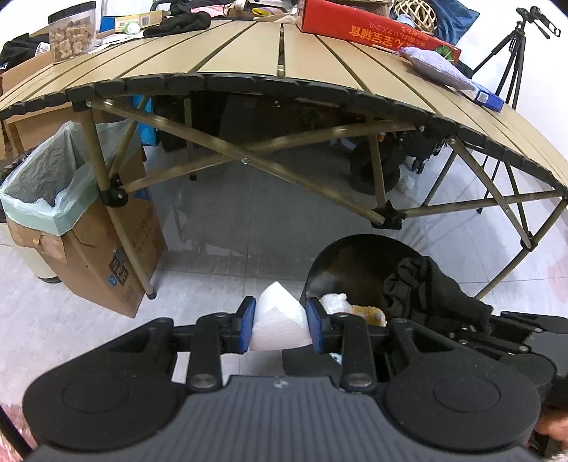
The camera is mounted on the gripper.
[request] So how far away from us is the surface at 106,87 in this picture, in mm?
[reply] Looks like 135 millimeters.
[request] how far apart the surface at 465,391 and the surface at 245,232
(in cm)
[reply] Straight line: 67.3 centimeters.
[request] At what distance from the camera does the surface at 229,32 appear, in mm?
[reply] About 287 millimeters.
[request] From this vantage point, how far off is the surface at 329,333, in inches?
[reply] 3.7 inches, roughly.
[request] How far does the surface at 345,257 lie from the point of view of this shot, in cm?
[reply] It's about 39.8 centimeters away.
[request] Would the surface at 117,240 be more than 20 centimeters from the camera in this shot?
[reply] yes
